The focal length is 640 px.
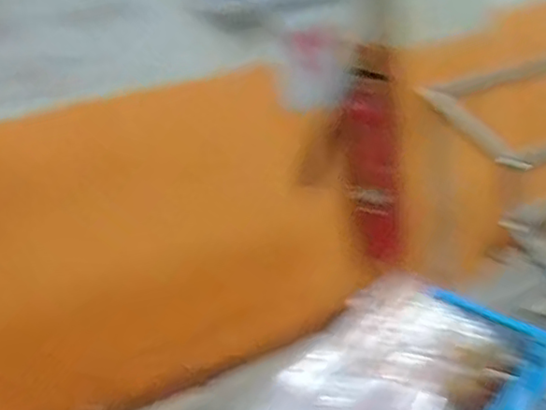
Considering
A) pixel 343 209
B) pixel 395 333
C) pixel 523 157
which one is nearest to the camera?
pixel 395 333

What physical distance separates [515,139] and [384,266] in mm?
699

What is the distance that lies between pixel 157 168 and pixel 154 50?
0.384 m

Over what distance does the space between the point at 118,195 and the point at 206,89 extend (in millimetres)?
498

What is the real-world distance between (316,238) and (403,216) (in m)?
0.309

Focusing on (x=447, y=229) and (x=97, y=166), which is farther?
(x=97, y=166)

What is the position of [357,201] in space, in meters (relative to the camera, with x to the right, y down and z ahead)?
(0.269, -0.010, 2.025)

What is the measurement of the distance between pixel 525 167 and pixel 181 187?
1.104m

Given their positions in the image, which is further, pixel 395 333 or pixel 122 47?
pixel 122 47

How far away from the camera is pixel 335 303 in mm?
2175

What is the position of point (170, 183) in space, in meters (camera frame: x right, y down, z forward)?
(-0.325, -0.070, 2.160)

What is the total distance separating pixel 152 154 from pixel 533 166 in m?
1.181

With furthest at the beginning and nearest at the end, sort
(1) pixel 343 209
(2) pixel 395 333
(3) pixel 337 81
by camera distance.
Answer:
(1) pixel 343 209 > (3) pixel 337 81 > (2) pixel 395 333

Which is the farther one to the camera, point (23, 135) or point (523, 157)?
point (23, 135)

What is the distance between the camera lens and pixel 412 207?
1.948m

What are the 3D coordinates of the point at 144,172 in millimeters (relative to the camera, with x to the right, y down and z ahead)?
(-403, -106, 2140)

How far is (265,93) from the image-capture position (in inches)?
75.86

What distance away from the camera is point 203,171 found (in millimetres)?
2125

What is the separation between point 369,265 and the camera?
210.5 cm

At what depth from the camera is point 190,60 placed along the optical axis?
1.945 metres

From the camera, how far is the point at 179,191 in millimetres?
2170

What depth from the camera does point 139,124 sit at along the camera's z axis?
207.5 cm

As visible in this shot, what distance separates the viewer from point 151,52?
1.991 m
